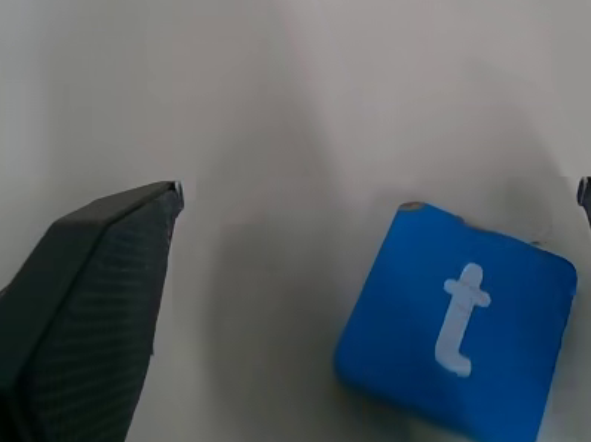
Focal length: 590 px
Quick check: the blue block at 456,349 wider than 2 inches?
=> no
